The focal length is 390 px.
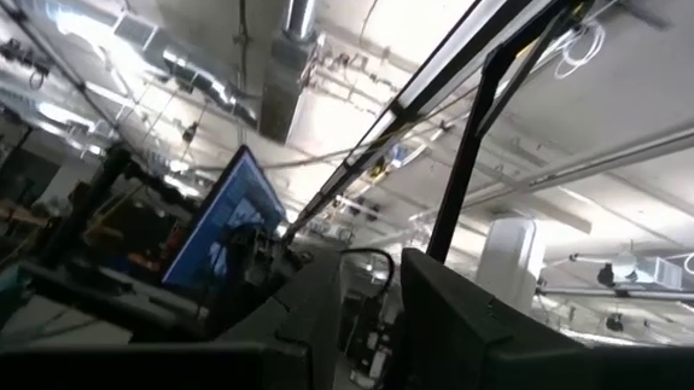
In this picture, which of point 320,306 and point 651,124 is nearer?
point 320,306

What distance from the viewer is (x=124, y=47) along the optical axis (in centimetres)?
362.0

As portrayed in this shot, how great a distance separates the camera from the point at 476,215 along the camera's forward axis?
182.26 inches

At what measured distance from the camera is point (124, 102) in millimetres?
4789

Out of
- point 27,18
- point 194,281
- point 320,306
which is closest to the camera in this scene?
point 320,306

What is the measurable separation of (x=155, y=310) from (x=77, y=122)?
5.21m

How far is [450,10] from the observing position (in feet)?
7.78

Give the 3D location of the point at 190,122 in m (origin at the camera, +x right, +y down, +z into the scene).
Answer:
(-1.966, -0.904, 4.829)

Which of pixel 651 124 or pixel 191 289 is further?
pixel 651 124

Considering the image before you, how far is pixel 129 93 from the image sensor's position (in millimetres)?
4654

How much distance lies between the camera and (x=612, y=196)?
3.45 metres

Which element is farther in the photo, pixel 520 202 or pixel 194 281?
pixel 520 202

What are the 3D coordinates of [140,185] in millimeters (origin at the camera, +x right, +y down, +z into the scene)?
(-704, -33, 1307)

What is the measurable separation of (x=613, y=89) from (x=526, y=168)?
1101 mm

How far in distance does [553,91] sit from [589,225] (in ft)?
6.51

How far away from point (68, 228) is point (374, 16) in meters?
2.21

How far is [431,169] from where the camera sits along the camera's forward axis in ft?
13.14

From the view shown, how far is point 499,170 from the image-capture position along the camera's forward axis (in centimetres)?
367.1

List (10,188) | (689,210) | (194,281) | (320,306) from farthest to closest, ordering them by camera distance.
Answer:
(10,188), (689,210), (194,281), (320,306)

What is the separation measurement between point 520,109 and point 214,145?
3773 millimetres

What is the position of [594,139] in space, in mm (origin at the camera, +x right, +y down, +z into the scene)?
(1802, -404, 2881)

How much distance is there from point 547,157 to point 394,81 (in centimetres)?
142.6

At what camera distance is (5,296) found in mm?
437
